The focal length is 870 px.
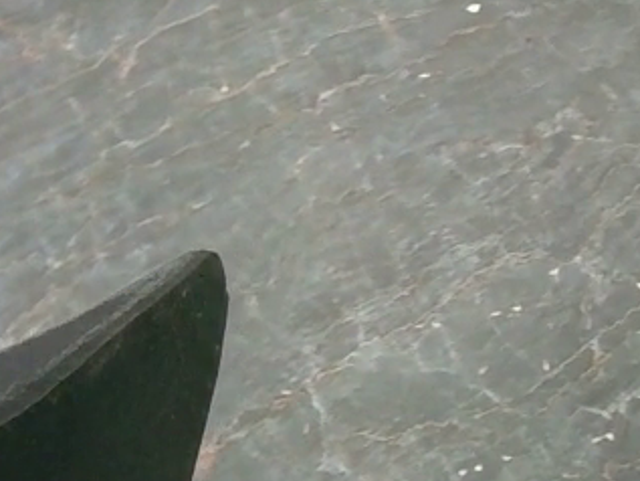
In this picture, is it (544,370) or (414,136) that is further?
(414,136)

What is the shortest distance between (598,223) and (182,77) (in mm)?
272

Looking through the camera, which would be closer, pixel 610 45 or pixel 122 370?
pixel 122 370

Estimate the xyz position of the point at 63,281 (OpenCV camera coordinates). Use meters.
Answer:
(-0.136, 0.021, 0.514)

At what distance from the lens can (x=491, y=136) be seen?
468 millimetres

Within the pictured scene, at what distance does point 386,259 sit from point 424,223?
2.8 centimetres

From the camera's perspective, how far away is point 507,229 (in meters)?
0.44

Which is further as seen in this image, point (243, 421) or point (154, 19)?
point (154, 19)

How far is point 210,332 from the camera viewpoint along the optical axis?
148 mm

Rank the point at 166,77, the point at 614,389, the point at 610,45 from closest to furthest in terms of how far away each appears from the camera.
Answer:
the point at 614,389, the point at 610,45, the point at 166,77

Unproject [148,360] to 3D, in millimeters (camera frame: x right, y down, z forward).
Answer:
(-22, 15, 123)

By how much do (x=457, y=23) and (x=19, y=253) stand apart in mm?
282

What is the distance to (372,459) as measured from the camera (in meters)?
0.41

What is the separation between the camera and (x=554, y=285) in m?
0.42

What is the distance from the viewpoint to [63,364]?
104 millimetres

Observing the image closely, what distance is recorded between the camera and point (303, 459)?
0.43 m

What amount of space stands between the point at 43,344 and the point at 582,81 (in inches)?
15.99

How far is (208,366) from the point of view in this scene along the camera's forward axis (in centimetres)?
14.7

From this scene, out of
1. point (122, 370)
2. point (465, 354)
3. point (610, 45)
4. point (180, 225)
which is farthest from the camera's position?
point (180, 225)

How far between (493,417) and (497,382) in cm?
1.6

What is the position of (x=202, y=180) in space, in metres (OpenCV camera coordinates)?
(-0.064, -0.035, 0.516)

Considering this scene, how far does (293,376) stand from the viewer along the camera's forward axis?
446mm

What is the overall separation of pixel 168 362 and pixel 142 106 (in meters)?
0.44
